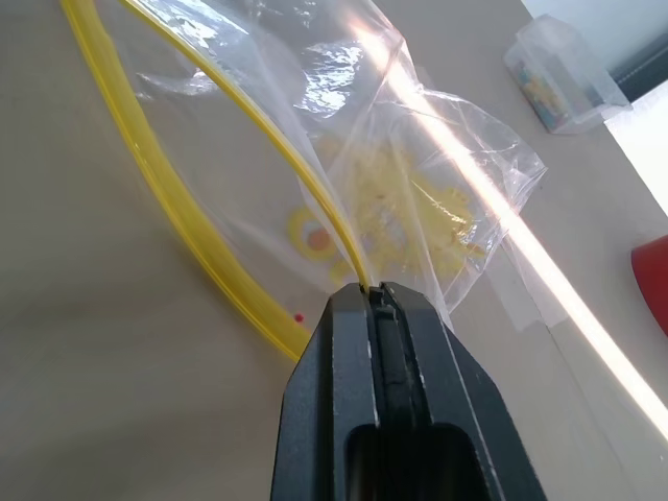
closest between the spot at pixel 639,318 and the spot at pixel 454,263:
The spot at pixel 454,263.
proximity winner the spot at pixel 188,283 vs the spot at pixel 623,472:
The spot at pixel 188,283.
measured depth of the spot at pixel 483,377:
2.6 inches.
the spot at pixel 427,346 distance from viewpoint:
2.7 inches.
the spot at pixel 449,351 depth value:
2.7 inches.
